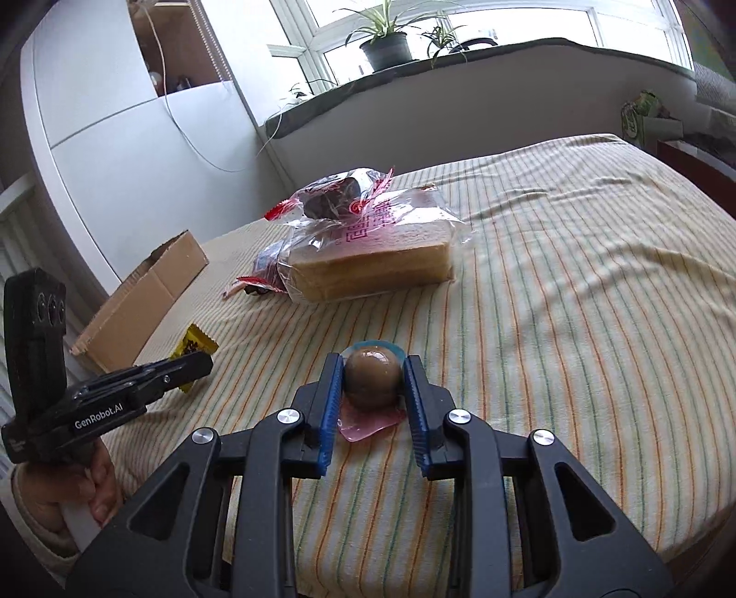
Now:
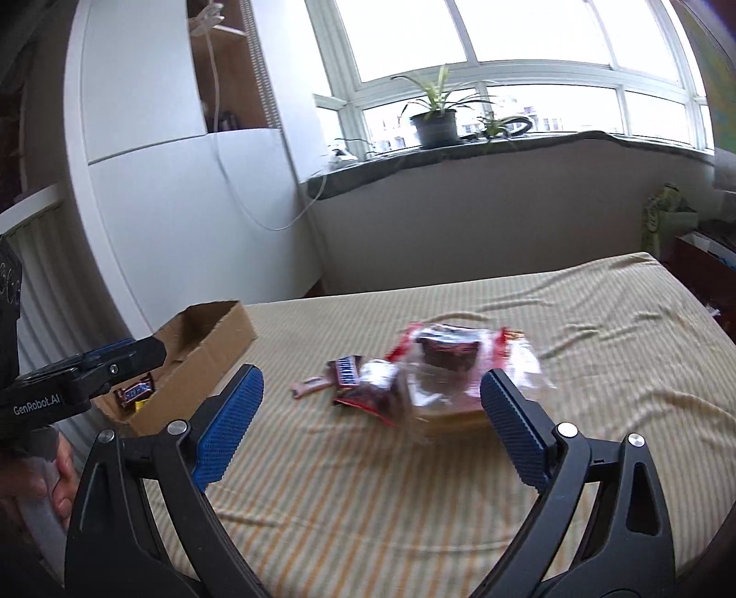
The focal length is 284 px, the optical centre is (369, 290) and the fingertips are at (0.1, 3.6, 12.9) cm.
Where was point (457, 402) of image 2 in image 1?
[330, 249]
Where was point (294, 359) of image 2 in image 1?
[233, 269]
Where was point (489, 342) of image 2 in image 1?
[369, 181]
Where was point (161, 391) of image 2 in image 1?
[113, 315]
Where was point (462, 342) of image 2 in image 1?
[328, 180]
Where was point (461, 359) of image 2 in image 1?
[333, 200]
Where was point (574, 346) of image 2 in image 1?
[515, 206]
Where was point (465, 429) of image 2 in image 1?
[354, 285]
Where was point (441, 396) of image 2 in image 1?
[312, 242]
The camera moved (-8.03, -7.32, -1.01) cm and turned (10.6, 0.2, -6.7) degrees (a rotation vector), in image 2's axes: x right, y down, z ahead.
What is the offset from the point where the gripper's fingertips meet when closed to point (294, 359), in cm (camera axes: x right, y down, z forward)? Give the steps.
Same point in image 1: (233, 269)
Lens distortion: too large to triangulate
Depth by eye ≈ 34.2 cm
Right of the camera ≈ -9.5 cm
Down from the camera ≈ 8.6 cm
From the fingertips = (right, down, depth) - fingertips = (-9.5, 8.6, 34.2) - (0.1, 3.6, 12.9) = (-9.6, 5.0, 21.3) cm
Would the fingertips close on that exact spot? no
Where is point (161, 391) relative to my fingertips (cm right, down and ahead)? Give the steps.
Same point in image 1: (113, 315)
Lens distortion: too large to triangulate
Depth by eye ≈ 23.3 cm
Right of the camera ≈ -22.7 cm
Down from the camera ≈ 11.0 cm
From the fingertips = (right, down, depth) - fingertips = (-22.7, 11.0, 23.3) - (0.1, 3.6, 12.9) = (-22.8, 7.4, 10.4) cm
Would the fingertips close on that exact spot? no
